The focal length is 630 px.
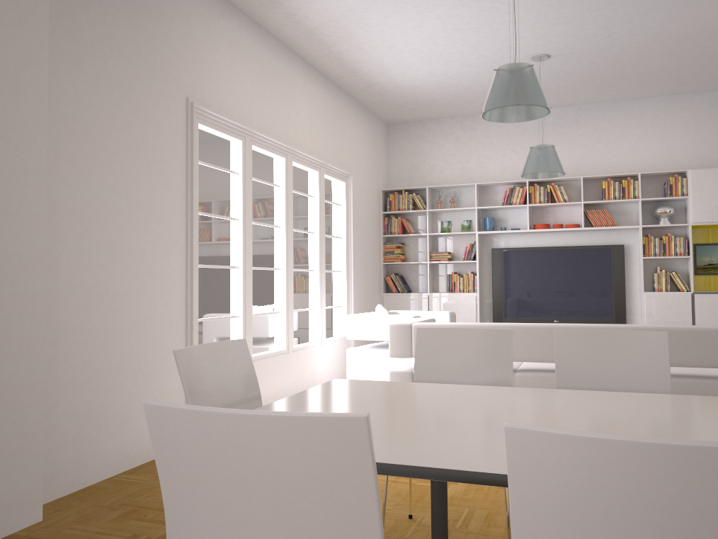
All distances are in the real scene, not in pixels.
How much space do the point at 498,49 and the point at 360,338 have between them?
3.24 meters

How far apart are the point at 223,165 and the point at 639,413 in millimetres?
3913

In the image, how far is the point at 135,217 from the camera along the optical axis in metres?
4.04

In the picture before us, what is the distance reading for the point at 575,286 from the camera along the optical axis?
26.6ft

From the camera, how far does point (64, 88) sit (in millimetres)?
3506

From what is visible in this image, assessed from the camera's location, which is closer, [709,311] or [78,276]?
[78,276]

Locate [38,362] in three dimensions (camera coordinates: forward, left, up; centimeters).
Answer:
(311, 158, -46)

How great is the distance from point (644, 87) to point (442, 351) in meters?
6.02

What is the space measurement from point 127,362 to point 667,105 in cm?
720

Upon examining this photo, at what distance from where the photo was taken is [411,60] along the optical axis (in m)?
6.58

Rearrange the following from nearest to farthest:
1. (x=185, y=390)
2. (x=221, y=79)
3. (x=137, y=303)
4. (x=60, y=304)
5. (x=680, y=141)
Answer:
(x=185, y=390) → (x=60, y=304) → (x=137, y=303) → (x=221, y=79) → (x=680, y=141)

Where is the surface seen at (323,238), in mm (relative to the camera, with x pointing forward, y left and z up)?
(6894, 393, 343)

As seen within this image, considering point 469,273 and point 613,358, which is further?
point 469,273

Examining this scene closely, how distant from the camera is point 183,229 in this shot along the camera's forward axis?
4516mm

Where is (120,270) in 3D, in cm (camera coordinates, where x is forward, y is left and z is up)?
(391, 148, 0)

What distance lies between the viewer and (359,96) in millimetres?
7838

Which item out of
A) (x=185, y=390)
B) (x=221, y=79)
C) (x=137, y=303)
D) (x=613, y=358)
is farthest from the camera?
(x=221, y=79)

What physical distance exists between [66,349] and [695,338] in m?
3.83

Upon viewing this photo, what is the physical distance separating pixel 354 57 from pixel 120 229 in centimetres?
354

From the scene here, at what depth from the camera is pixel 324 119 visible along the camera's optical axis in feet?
22.9

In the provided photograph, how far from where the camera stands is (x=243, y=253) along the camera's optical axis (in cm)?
532

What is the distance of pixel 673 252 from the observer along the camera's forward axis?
760 centimetres

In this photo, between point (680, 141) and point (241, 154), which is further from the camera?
point (680, 141)
